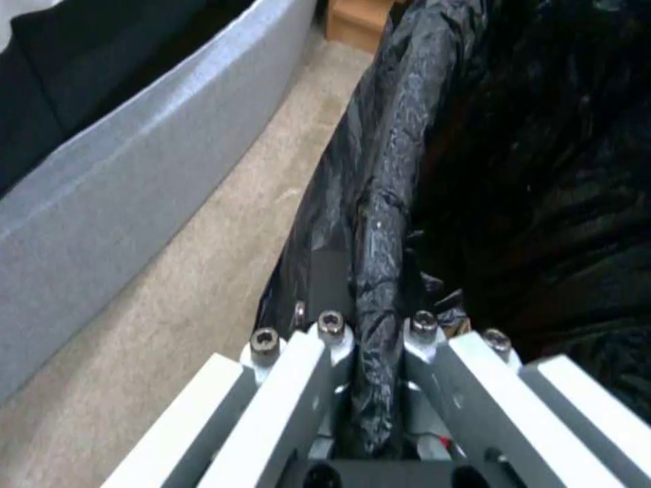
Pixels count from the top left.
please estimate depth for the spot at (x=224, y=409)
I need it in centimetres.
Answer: approx. 7.2 centimetres
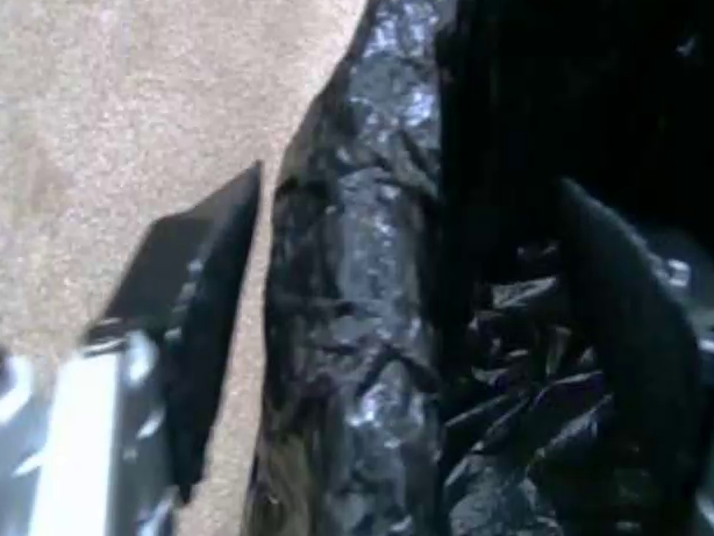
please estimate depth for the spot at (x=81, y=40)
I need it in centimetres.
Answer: approx. 41.5 centimetres
